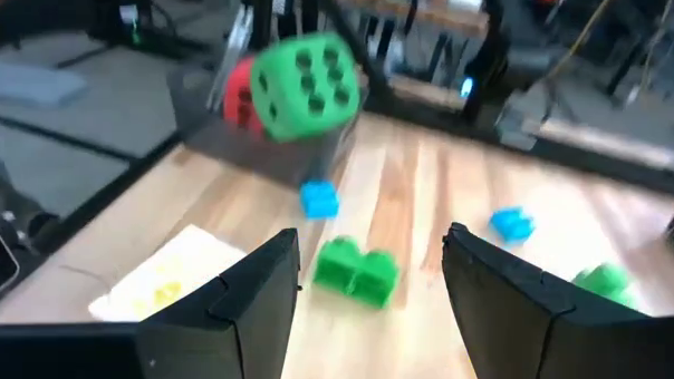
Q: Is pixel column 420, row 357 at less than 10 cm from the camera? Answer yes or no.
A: No
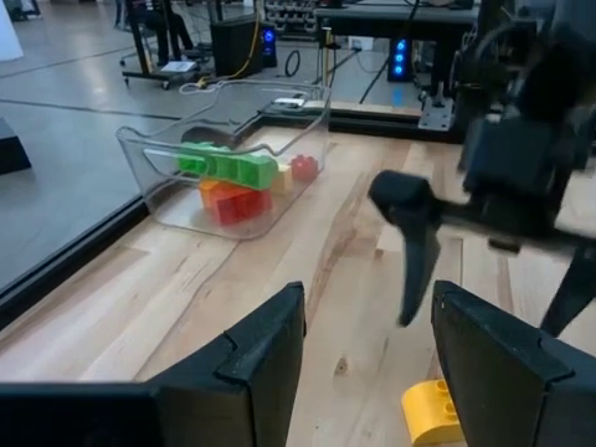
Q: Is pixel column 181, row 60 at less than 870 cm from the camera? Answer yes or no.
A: Yes
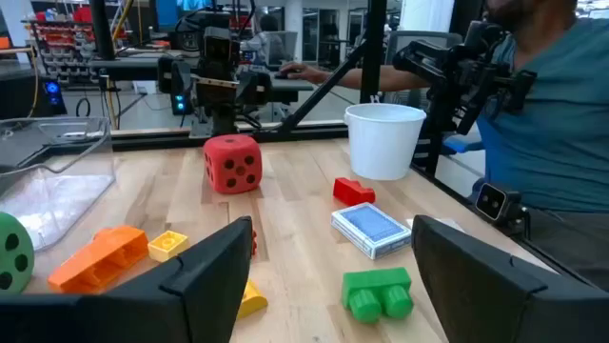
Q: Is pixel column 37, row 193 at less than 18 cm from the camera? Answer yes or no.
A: No
